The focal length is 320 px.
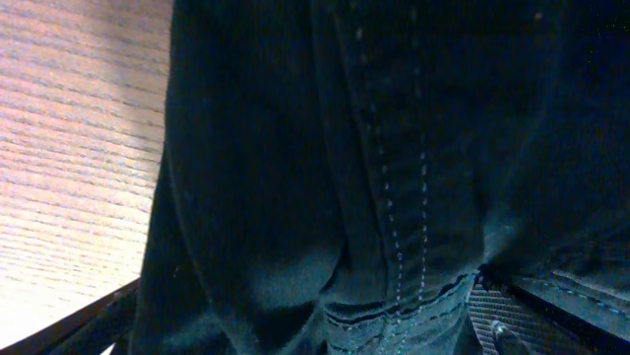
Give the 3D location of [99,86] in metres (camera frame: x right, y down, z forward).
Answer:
(-0.054, -0.023, 0.079)

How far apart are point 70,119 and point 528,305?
4.79 inches

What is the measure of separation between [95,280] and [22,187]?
40mm

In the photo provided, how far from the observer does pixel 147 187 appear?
0.306ft

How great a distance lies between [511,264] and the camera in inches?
3.75

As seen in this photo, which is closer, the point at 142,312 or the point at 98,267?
the point at 142,312

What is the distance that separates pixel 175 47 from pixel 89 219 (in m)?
0.07

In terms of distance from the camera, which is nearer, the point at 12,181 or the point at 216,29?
the point at 216,29

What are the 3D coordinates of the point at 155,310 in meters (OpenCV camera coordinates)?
(-0.042, 0.034, 0.081)

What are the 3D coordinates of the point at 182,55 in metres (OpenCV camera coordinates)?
(-0.029, -0.027, 0.069)

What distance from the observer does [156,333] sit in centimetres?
8.1

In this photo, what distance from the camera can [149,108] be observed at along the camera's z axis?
0.265ft

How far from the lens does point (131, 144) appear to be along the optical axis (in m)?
0.09

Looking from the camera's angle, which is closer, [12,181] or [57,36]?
[57,36]

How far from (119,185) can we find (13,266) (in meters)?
0.06

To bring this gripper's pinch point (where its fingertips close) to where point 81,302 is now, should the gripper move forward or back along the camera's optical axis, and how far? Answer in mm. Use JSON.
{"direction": "forward", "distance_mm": 28}

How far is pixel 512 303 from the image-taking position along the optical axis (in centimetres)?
7.6

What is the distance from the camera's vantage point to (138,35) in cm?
7.2

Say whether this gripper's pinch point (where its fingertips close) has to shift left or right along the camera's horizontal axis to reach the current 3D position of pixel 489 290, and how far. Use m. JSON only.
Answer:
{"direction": "right", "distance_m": 0.048}

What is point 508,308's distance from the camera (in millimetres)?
77

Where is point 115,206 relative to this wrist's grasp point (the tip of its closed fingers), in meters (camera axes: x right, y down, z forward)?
(-0.061, -0.025, 0.002)

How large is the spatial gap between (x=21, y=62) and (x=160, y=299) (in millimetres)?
67

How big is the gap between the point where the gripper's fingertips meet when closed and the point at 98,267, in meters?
0.08

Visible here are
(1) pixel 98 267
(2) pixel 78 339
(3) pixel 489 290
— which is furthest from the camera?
(1) pixel 98 267

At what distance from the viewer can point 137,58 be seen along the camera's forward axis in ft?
0.24

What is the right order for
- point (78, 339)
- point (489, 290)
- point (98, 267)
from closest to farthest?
point (78, 339)
point (489, 290)
point (98, 267)
